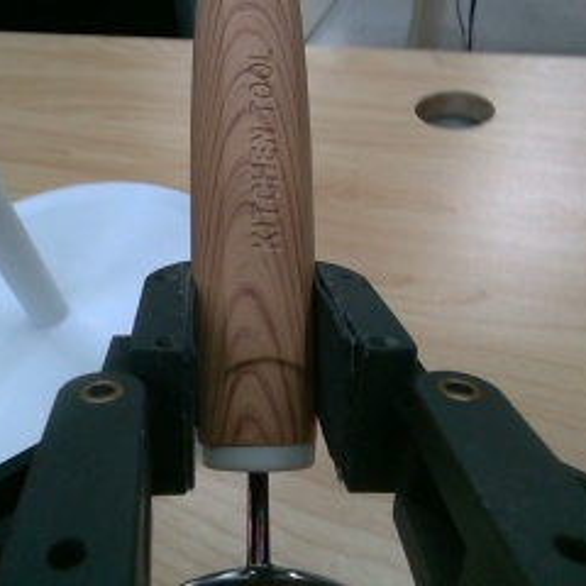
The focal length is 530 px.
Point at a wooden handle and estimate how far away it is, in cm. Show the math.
Pixel: (252, 250)
Opposite edges: (195, 236), (312, 233)
Apparent size = sqrt((312 - 195)**2 + (236 - 233)**2) = 117 px
Physical size ~ 2.2 cm
Depth = focal length * physical size / apparent size = 530 * 2.2 / 117 = 10.0 cm
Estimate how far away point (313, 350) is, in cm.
9.5
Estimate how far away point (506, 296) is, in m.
0.244
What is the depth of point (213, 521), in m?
0.195
